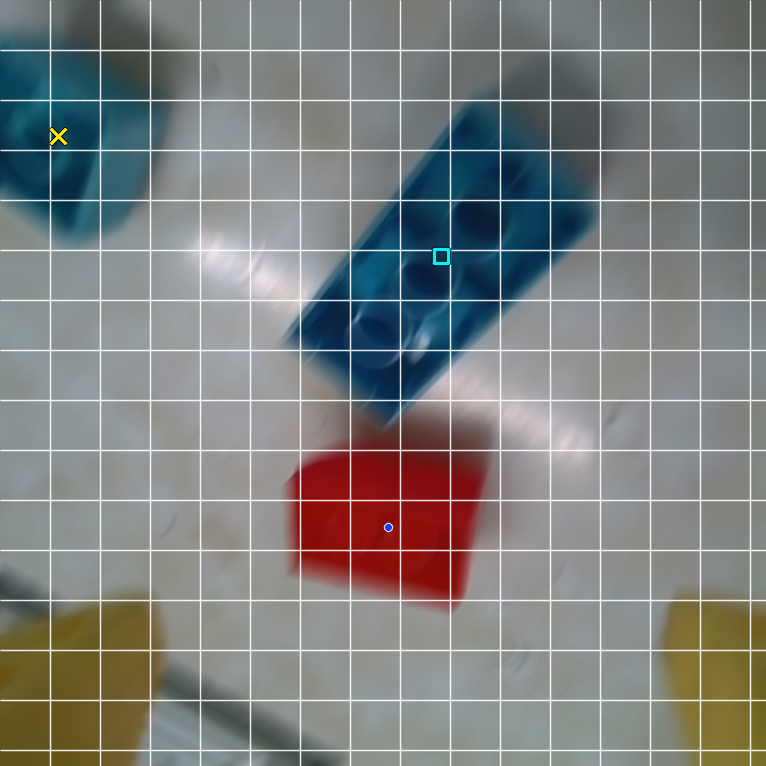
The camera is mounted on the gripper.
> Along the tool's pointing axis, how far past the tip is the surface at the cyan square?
2 inches.
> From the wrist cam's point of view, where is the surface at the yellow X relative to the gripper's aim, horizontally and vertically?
3 inches to the left, 2 inches up.
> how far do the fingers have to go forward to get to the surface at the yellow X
3 inches.
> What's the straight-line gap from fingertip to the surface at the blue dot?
3 inches.
